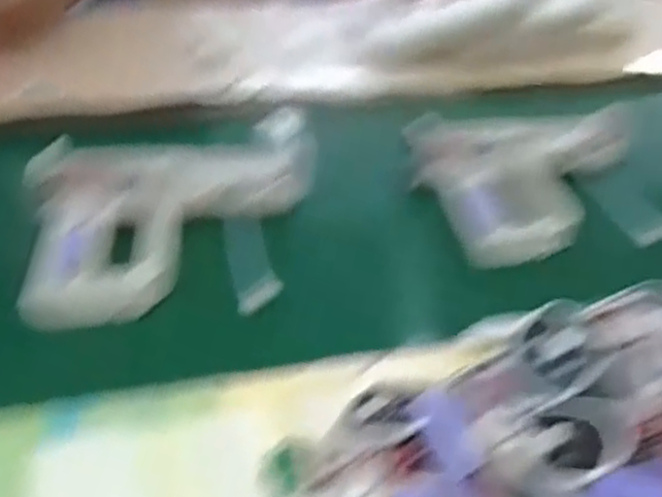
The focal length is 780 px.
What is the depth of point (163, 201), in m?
0.602
